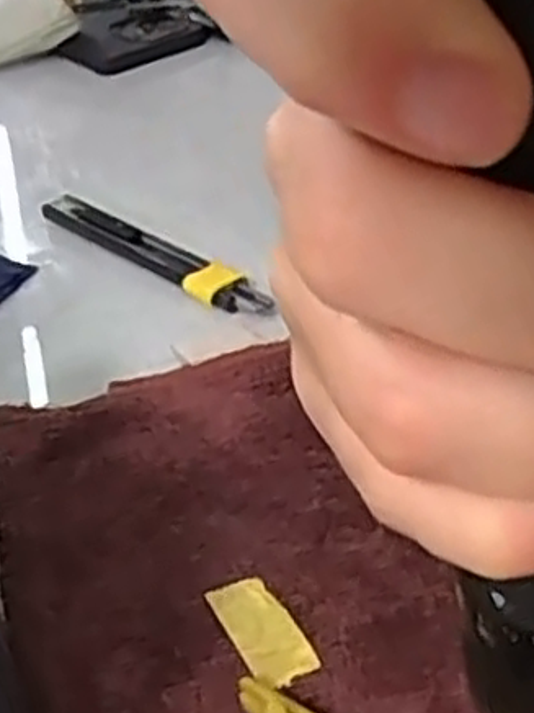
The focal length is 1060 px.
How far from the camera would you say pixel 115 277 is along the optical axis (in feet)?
1.419

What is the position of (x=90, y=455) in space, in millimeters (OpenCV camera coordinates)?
(-53, 30, 321)

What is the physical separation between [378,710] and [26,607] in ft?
0.313

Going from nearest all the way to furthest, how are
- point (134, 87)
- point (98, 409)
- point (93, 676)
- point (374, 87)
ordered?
1. point (374, 87)
2. point (93, 676)
3. point (98, 409)
4. point (134, 87)

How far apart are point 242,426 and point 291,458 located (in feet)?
0.073

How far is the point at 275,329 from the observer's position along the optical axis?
39.0 centimetres

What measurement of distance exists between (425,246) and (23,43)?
0.592 metres

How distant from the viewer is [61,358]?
15.01 inches

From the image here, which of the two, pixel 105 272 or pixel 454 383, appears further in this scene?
pixel 105 272

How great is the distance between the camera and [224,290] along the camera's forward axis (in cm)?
40.1

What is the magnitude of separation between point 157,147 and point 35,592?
330mm

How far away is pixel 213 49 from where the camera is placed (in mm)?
663

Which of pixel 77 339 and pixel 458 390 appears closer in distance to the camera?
pixel 458 390

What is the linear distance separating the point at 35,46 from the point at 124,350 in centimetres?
34.1

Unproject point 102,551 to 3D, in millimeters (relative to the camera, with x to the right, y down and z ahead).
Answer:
(-45, 53, 290)

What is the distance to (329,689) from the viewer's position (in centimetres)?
24.7

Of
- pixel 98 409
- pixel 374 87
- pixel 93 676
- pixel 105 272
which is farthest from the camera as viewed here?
pixel 105 272

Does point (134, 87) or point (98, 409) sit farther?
point (134, 87)

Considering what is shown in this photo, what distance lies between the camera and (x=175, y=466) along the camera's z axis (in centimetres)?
31.6

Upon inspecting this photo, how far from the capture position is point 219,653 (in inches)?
10.01

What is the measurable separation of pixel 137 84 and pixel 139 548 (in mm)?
414

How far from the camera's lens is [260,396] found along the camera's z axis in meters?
0.336

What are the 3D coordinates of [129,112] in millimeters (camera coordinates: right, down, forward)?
(-80, -143, 619)
